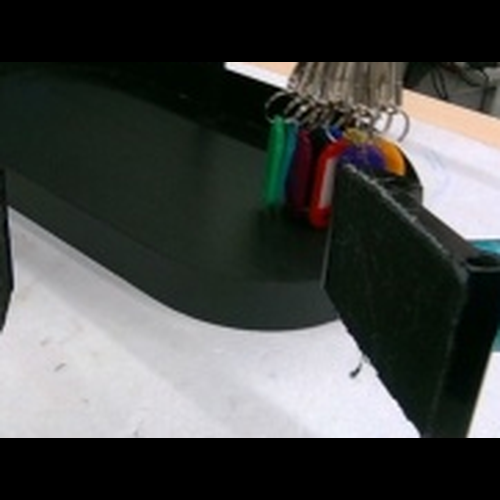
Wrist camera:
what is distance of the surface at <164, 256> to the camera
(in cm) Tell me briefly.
I'd estimate 24.5 cm.
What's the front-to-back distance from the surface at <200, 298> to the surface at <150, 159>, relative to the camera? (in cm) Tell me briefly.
Close to 9.0 cm.
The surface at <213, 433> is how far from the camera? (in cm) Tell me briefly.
About 22.1 cm from the camera.
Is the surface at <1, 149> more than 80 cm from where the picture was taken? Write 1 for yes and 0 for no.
0
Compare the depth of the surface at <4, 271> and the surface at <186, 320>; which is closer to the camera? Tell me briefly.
Should be the surface at <4, 271>.
